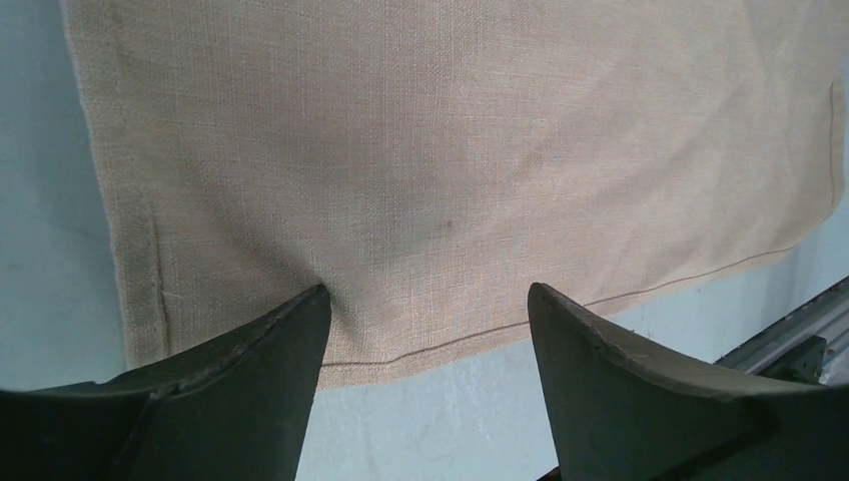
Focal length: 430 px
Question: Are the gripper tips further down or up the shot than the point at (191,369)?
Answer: Up.

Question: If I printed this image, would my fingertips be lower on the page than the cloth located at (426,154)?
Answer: Yes.

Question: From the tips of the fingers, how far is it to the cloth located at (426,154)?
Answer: Approximately 54 millimetres.

